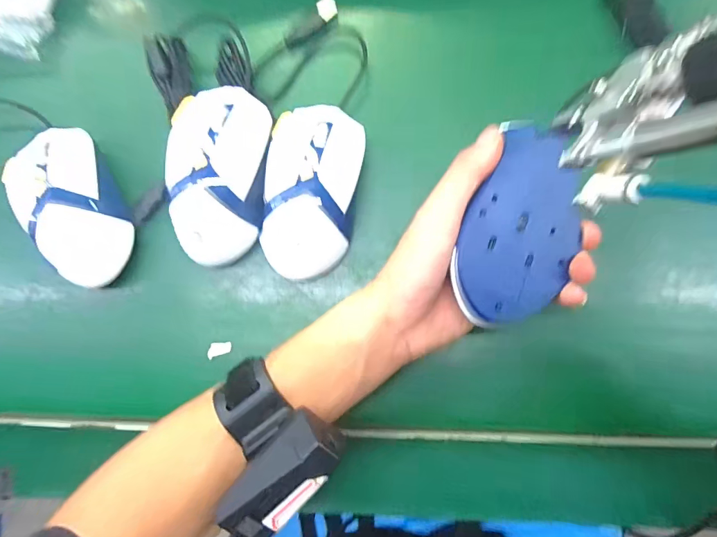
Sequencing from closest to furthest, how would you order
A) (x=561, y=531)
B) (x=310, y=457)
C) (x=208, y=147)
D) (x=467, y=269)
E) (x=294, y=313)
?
1. (x=310, y=457)
2. (x=467, y=269)
3. (x=208, y=147)
4. (x=294, y=313)
5. (x=561, y=531)

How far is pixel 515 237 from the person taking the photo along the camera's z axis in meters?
0.241

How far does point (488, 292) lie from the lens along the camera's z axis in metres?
0.236

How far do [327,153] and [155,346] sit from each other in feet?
0.642

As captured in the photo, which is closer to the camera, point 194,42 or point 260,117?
point 260,117

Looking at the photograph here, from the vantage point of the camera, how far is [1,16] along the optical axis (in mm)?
356

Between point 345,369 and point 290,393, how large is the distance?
3.4 cm

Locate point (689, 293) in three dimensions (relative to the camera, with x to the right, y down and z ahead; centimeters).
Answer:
(23.6, 1.8, 30.0)

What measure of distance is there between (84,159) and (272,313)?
182mm

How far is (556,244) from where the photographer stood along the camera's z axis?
246mm

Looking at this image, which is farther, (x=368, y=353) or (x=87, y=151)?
(x=87, y=151)

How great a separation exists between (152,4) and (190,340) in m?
0.290

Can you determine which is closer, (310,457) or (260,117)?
(310,457)

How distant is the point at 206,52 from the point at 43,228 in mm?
178

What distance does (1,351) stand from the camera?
1.155 ft

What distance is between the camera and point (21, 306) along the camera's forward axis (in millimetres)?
336

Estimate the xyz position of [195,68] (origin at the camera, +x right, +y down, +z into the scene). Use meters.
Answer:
(-0.131, -0.160, 0.336)

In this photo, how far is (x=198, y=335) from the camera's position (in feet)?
1.031

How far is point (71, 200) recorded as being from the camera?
29.7cm

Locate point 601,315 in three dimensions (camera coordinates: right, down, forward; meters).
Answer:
(0.186, 0.036, 0.322)

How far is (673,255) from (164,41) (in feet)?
1.403

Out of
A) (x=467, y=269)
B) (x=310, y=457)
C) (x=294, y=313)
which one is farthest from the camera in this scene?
(x=294, y=313)

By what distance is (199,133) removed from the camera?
0.285 m
